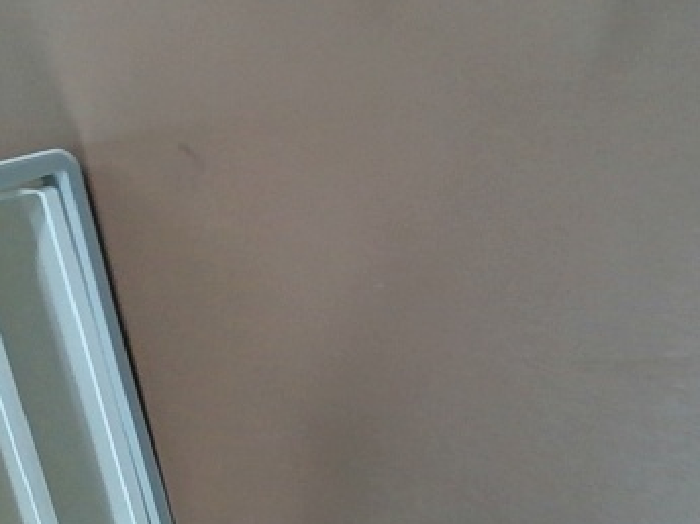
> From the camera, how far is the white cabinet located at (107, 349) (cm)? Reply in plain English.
The distance from the camera to the white cabinet located at (107, 349) comes out to 45.8 cm.
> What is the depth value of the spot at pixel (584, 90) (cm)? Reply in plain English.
Seen from the camera, the spot at pixel (584, 90) lies at a depth of 32.3 cm.
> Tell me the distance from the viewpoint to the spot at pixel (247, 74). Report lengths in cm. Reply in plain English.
The distance from the camera to the spot at pixel (247, 74) is 38.6 cm.
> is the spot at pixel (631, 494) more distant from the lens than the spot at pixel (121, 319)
No
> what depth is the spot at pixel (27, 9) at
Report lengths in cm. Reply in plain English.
In camera coordinates, the spot at pixel (27, 9) has a depth of 43.5 cm.
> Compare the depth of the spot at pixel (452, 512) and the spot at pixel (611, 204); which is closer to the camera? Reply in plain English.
The spot at pixel (452, 512) and the spot at pixel (611, 204) differ in depth, and the closer of them is the spot at pixel (611, 204).
